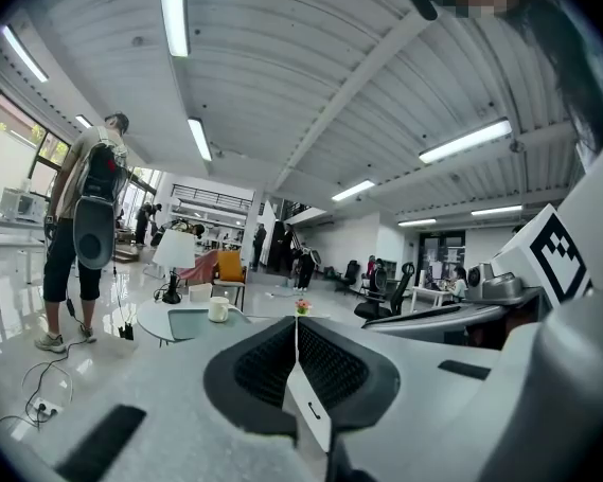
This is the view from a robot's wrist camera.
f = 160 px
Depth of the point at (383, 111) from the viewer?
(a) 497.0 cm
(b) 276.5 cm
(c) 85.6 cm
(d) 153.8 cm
(d)
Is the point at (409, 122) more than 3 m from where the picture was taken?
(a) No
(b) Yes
(a)
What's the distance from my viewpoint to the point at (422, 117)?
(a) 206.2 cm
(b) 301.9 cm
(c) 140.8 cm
(c)
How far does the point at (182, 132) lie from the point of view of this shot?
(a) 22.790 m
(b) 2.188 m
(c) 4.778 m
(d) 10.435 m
(b)
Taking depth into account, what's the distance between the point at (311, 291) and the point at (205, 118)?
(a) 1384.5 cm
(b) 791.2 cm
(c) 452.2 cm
(c)
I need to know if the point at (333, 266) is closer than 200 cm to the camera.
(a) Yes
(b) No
(b)
